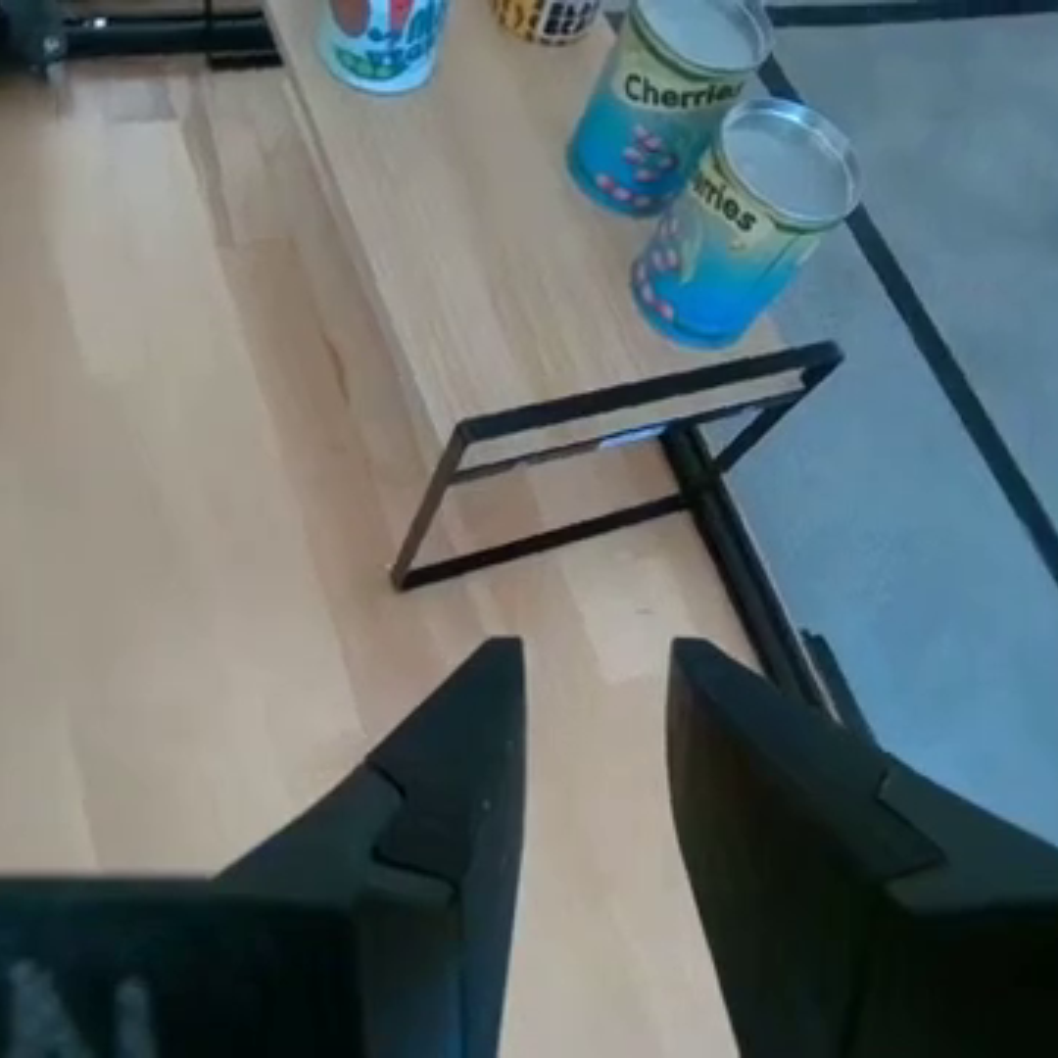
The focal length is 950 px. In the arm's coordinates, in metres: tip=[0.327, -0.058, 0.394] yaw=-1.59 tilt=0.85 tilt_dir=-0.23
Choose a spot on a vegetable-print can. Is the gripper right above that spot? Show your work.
Vegetable-print can: at (377, 69)
Going straight down, the gripper lands at: (317, 913)
Gap right in the picture ≈ -0.015 m, ignoring height (the point only appears right of the landing spot because of the viewpoint)
Gap up in the picture ≈ 0.385 m
Picture right, in the arm's axes = (cos(yaw), sin(yaw)) = (cos(-1.59), sin(-1.59)) = (-0.019, -1.000)
Picture up, in the arm's axes = (-sin(yaw), cos(yaw)) = (1.000, -0.019)
Move = gap right * picture right + gap up * picture up = -0.015 * (-0.019, -1.000) + 0.385 * (1.000, -0.019) = (0.385, 0.008) m
Target = tip + move = (0.327, -0.058) + (0.385, 0.008) = (0.712, -0.050) m
Distance to move = sqrt(0.385^2 + 0.008^2) = 0.385 m
Lined up (within 0.02 m)? 0.385 >= 0.02, so no
